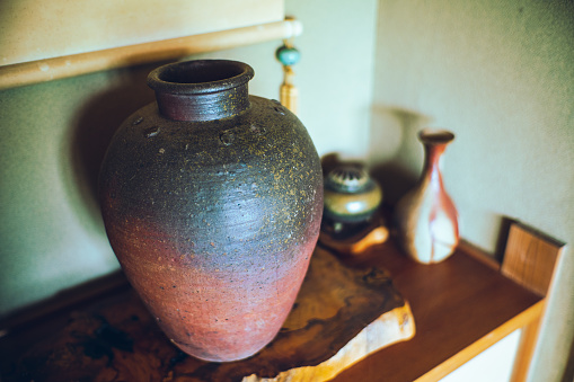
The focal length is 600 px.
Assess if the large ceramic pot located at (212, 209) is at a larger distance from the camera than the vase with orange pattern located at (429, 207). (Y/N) N
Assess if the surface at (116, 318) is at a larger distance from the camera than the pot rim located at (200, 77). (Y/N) Y
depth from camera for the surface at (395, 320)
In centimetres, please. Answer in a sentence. The estimated depth of the surface at (395, 320) from the camera is 94.8 cm.
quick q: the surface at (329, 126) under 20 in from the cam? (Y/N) N
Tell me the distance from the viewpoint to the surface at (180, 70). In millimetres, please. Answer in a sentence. The surface at (180, 70) has a depth from the camera of 839 mm.
